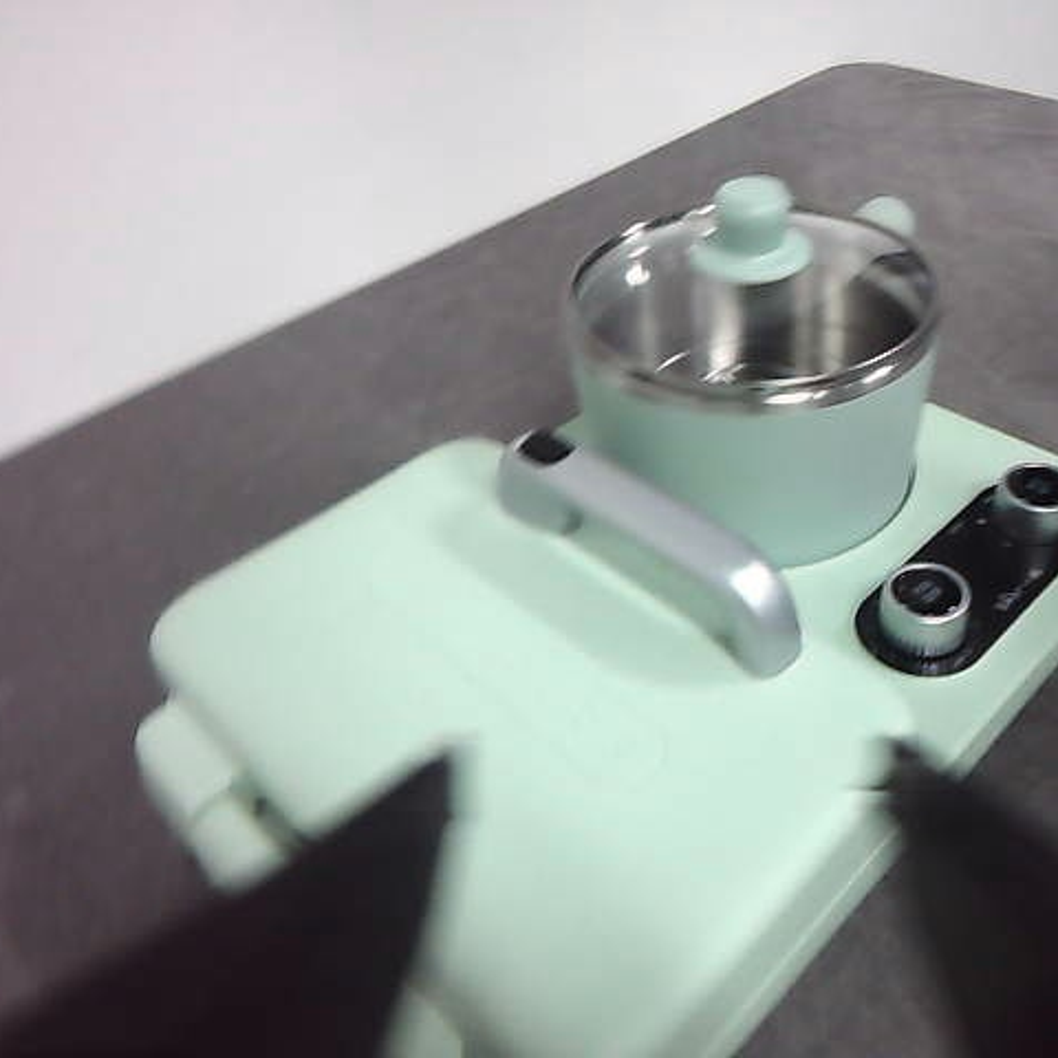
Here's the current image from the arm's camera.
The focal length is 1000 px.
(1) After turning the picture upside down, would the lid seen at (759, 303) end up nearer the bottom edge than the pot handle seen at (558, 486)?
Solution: yes
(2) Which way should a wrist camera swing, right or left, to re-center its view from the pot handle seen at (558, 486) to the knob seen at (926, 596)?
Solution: right
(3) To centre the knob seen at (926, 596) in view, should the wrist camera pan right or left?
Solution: right
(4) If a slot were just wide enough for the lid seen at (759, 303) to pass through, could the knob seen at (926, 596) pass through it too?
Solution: yes
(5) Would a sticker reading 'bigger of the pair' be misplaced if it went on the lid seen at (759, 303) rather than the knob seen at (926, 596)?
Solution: no
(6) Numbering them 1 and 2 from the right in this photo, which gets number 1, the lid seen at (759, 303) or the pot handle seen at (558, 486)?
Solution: the lid
